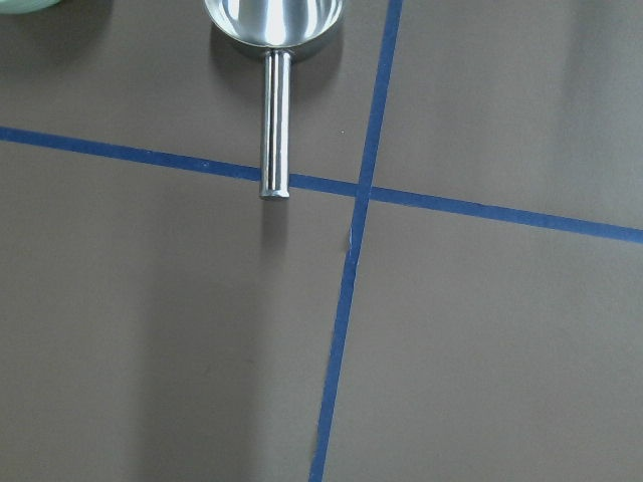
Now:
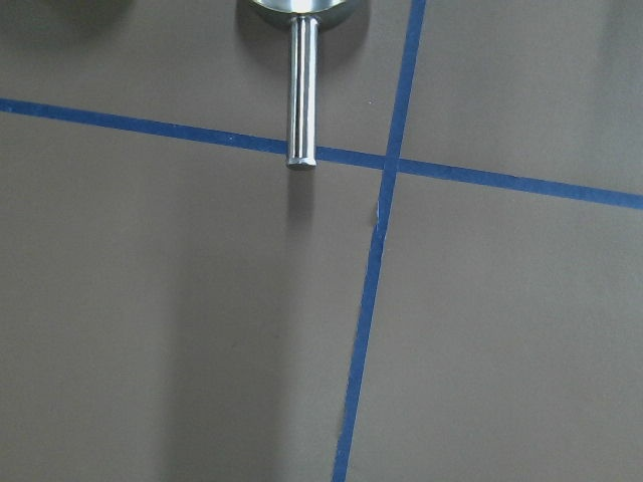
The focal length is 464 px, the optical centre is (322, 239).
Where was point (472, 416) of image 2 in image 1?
[442, 437]
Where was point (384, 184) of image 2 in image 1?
[356, 211]
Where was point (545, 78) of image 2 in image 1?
[510, 110]
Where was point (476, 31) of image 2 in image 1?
[445, 64]
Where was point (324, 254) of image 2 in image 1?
[297, 280]
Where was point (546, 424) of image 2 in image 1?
[512, 443]
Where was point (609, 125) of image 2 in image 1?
[571, 155]
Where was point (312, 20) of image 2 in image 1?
[286, 54]
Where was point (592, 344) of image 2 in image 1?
[555, 366]
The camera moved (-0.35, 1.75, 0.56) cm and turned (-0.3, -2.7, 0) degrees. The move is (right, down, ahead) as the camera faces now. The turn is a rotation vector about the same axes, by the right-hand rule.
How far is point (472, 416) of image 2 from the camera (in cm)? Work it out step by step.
In image 1: (442, 437)
Lens distortion: small
With the camera's turn undone = (442, 437) rotated by (0.3, 2.7, 0) degrees = (465, 437)
Disparity in y = 437 - 416 = 21 px
Pixels from centre = 437 - 239 = 198 px
Depth = (focal length * move down - pixels from centre * move ahead) / disparity = (464 * 1.75 - 198 * 0.56) / 21 = (812 - 110.88) / 21 = 701.12 / 21 = 33.4 cm
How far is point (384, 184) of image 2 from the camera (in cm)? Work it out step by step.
In image 1: (356, 211)
Lens distortion: small
With the camera's turn undone = (356, 211) rotated by (0.3, 2.7, 0) degrees = (378, 208)
Disparity in y = 208 - 184 = 24 px
Pixels from centre = 208 - 239 = -31 px
Depth = (focal length * move down - pixels from centre * move ahead) / disparity = (464 * 1.75 - (-31) * 0.56) / 24 = (812 - (-17.36)) / 24 = 829.36 / 24 = 34.6 cm
